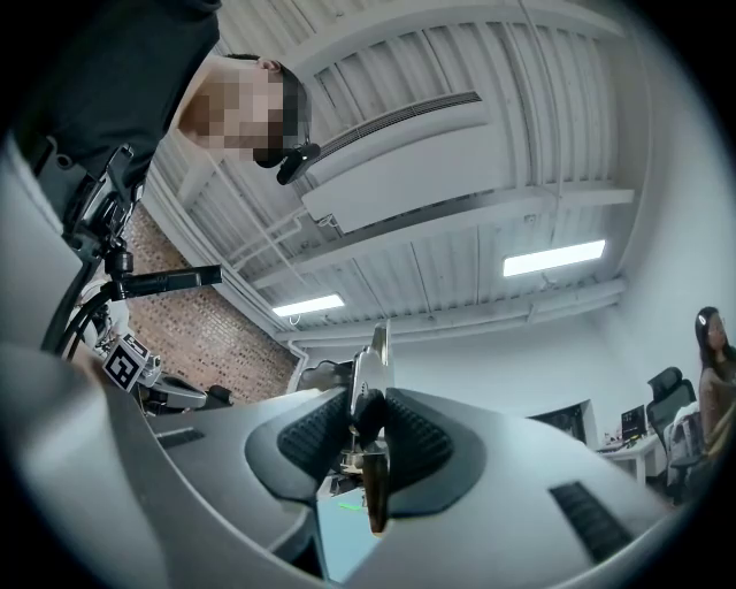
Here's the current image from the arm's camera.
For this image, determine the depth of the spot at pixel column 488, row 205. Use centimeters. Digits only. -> 107
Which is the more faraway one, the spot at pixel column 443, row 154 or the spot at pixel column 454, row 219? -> spot at pixel column 454, row 219
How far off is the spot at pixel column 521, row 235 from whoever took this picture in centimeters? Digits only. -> 137
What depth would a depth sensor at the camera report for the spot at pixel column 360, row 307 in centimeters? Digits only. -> 255
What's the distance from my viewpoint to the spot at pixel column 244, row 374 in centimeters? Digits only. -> 204
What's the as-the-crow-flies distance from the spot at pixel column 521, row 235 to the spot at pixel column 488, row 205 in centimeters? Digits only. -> 73
